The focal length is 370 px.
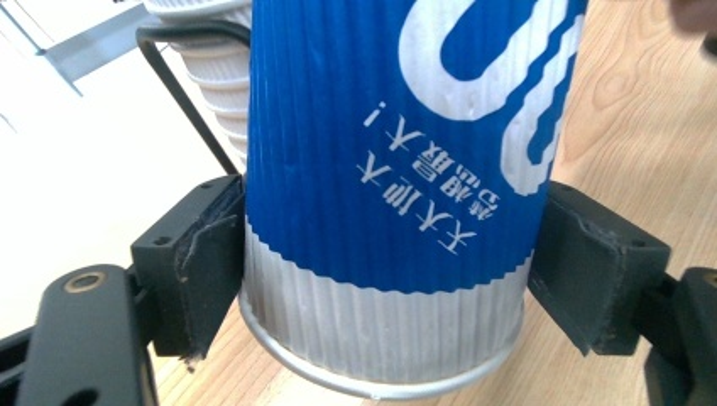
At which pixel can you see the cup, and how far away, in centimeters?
(381,127), 6.2 centimeters

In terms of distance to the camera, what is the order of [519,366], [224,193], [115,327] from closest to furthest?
[115,327] → [224,193] → [519,366]

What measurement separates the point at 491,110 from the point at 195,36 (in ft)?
0.385

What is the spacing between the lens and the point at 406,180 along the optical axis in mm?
65

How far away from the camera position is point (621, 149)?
8.62 inches

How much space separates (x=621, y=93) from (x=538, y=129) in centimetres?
24.4

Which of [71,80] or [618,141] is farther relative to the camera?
[71,80]

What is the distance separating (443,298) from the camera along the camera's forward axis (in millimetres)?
72

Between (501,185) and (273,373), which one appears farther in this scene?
(273,373)

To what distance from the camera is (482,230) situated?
7.0cm

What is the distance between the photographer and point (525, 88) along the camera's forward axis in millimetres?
62

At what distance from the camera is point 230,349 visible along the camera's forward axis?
185mm

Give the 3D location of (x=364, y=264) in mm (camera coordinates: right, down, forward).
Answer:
(1, 12, 70)

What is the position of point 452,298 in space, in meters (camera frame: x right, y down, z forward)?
(0.019, 0.019, 0.073)

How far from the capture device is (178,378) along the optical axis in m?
0.181

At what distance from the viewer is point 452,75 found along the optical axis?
5.9 cm

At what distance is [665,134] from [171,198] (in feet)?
1.090

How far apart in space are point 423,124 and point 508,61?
0.017m
